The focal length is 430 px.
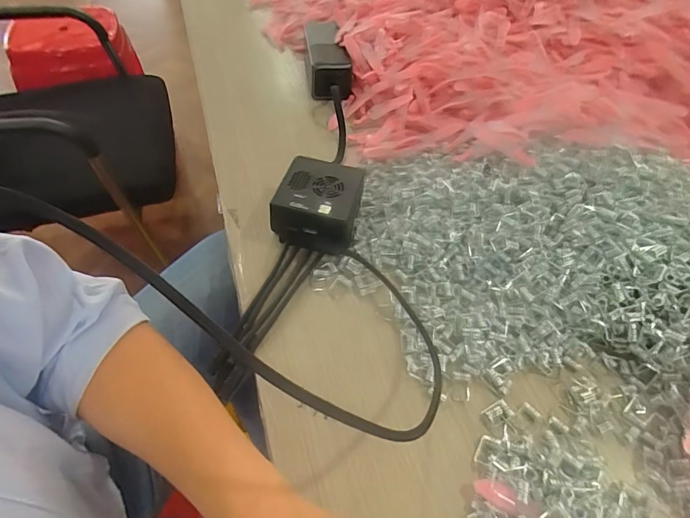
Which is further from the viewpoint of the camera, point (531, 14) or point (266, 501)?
point (531, 14)

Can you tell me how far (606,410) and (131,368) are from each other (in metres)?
0.346

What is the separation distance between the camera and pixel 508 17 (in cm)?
59.9

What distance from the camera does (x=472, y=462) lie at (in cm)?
29.9

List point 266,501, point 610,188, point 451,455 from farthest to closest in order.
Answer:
point 610,188 → point 451,455 → point 266,501

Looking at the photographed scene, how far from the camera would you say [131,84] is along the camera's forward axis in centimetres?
121.4

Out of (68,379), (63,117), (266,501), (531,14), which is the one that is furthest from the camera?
(63,117)

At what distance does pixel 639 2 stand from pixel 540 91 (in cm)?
24.9

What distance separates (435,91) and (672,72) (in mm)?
300

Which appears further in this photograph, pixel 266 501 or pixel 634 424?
pixel 634 424

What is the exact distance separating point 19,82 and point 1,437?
152.7cm

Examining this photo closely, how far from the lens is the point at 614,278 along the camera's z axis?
0.359m

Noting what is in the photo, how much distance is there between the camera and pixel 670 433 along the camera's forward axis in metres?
0.313

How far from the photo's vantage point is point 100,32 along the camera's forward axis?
3.715 ft

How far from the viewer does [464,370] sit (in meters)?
0.337

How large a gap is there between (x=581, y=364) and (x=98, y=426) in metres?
0.363

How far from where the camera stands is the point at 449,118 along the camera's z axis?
513mm

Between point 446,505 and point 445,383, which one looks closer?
point 446,505

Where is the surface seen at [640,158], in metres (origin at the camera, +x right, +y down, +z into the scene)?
(0.293, -0.100, 0.422)

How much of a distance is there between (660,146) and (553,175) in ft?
0.438

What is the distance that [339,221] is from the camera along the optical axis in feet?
1.254

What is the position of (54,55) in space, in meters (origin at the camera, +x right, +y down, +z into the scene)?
(-0.854, -0.600, 1.252)

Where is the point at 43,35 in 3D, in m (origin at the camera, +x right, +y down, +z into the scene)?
(-0.862, -0.639, 1.219)
